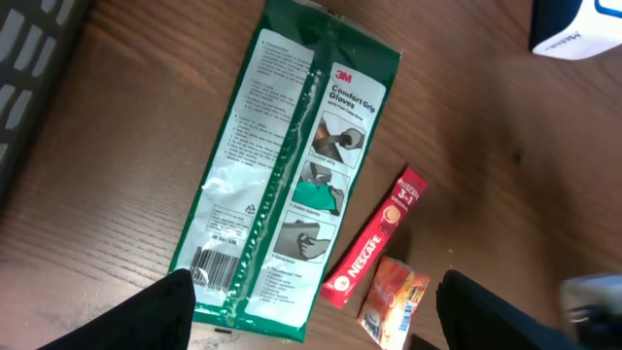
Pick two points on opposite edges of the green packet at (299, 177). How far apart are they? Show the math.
Actual size ≈ 13.1 cm
Edge pixels: (214, 148), (350, 195)
Size in pixels = sqrt((350 - 214)^2 + (195 - 148)^2) = 144 px
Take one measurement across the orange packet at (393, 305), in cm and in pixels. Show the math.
Actual size ≈ 4.6 cm
Edge pixels: (367, 295), (412, 313)
Size in pixels = sqrt((412 - 367)^2 + (313 - 295)^2) = 48 px
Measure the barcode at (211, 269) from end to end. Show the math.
Actual size ≈ 3.6 cm
Edge pixels: (192, 263), (232, 276)
Size in pixels = sqrt((232 - 192)^2 + (276 - 263)^2) = 42 px
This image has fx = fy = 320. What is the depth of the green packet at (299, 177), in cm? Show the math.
Distance from the camera = focal length * actual size / size in pixels = 320 * 13.1 / 144 = 29.1 cm
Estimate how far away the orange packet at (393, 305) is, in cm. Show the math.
Distance from the camera = focal length * actual size / size in pixels = 320 * 4.6 / 48 = 30.7 cm
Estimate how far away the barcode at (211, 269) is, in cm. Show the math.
Distance from the camera = focal length * actual size / size in pixels = 320 * 3.6 / 42 = 27.4 cm
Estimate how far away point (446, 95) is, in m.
0.340
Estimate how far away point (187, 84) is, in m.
0.267
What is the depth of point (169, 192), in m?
0.269
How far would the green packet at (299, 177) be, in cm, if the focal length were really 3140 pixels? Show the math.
Distance from the camera = focal length * actual size / size in pixels = 3140 * 13.1 / 144 = 285.7 cm
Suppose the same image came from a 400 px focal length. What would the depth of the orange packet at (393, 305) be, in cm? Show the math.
Distance from the camera = focal length * actual size / size in pixels = 400 * 4.6 / 48 = 38.3 cm
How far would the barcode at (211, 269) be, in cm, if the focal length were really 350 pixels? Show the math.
Distance from the camera = focal length * actual size / size in pixels = 350 * 3.6 / 42 = 30.0 cm
